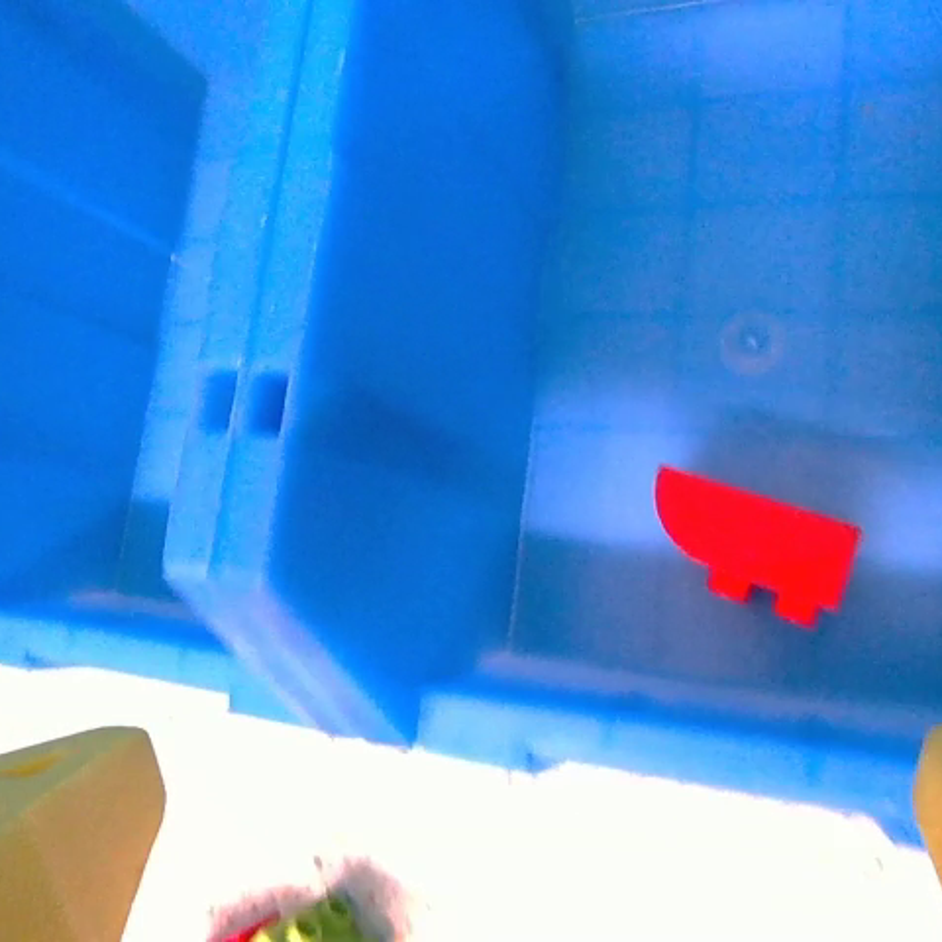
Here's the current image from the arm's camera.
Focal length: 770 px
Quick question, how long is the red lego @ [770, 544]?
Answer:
Approx. 4.3 cm
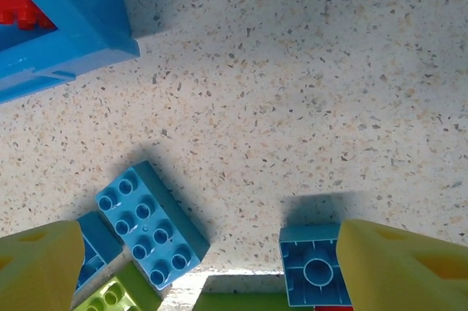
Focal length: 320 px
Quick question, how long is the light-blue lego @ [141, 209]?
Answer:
Approx. 6.3 cm
